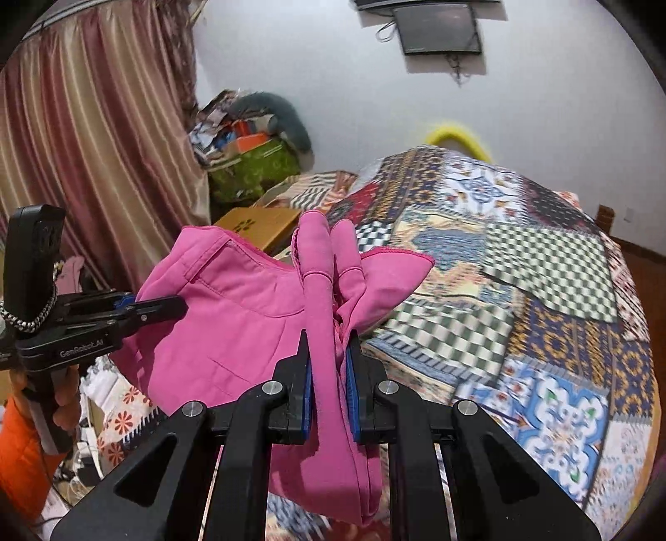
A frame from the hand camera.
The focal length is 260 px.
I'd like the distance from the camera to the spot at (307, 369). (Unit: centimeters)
Maybe 9.7 centimeters.
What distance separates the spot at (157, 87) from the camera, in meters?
Depth: 1.103 meters.
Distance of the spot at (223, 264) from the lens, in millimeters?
It's 210 millimeters away.
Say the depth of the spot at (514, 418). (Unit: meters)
Around 0.169 meters.
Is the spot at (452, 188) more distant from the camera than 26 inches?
No.
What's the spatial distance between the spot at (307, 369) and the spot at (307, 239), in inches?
I'd say 2.6 inches.
